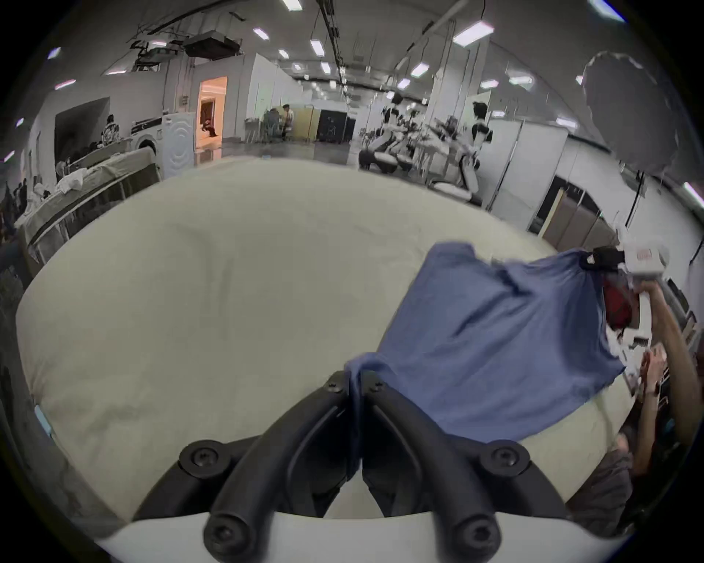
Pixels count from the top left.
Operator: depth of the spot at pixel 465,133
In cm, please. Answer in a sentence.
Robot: The z-distance from the camera to the spot at pixel 465,133 is 187.8 centimeters.
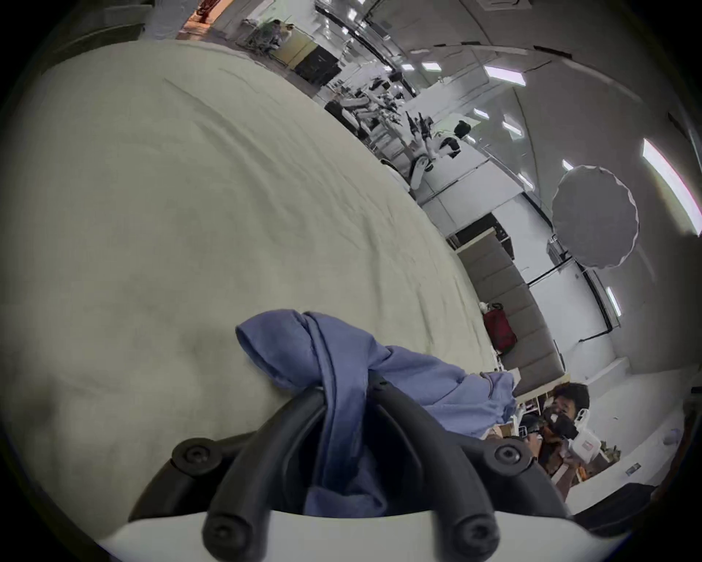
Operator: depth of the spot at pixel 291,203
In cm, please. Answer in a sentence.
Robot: The z-distance from the camera to the spot at pixel 291,203 is 18.7 centimeters.
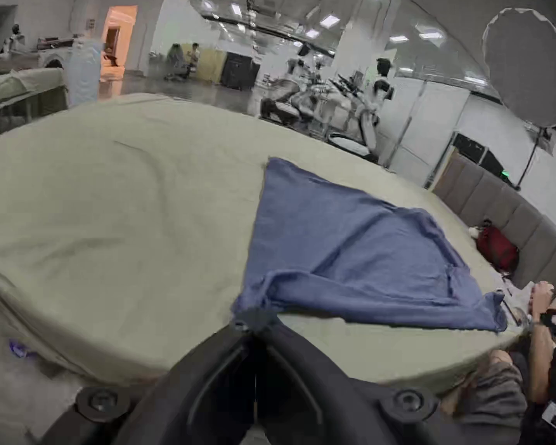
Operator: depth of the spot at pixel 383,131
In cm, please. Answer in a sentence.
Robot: The z-distance from the camera to the spot at pixel 383,131 is 365.2 centimeters.
